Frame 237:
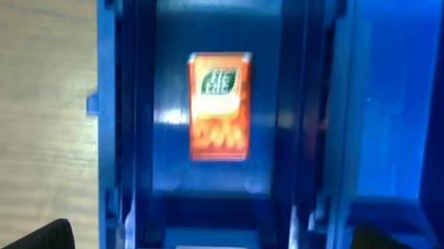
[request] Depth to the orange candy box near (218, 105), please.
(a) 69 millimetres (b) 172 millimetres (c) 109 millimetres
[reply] b
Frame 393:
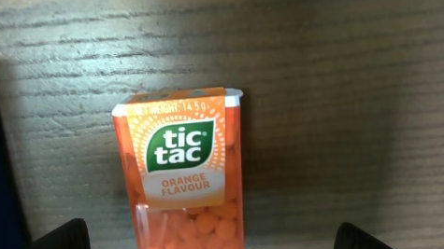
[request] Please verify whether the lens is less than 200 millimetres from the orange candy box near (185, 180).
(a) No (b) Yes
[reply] b
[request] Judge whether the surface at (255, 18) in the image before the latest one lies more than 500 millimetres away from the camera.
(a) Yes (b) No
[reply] b
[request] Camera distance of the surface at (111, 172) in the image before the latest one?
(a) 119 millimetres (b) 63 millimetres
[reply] a
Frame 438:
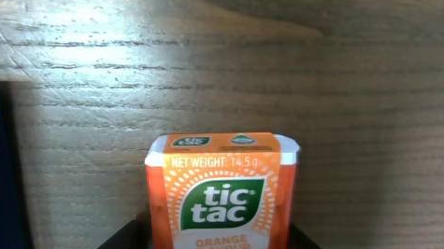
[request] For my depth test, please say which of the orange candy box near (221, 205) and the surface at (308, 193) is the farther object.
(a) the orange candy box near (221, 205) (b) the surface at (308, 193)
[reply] b
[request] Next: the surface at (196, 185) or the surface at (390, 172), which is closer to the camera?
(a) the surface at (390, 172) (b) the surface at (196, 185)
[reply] b
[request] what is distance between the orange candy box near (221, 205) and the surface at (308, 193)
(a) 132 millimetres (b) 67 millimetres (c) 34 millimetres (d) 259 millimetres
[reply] c
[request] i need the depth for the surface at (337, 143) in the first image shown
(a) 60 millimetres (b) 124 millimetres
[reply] b
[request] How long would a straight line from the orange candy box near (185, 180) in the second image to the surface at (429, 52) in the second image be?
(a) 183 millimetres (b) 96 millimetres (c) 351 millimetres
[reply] b
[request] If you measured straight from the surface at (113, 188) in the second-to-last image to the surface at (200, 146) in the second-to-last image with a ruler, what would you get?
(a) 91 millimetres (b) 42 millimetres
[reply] b
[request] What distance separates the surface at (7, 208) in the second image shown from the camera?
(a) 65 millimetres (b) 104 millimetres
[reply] b
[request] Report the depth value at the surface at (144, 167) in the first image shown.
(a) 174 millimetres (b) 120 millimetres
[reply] a
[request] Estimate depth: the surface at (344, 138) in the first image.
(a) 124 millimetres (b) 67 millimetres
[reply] a
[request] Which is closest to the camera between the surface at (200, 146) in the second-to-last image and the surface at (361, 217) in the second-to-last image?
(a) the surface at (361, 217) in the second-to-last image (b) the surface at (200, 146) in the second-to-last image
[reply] b
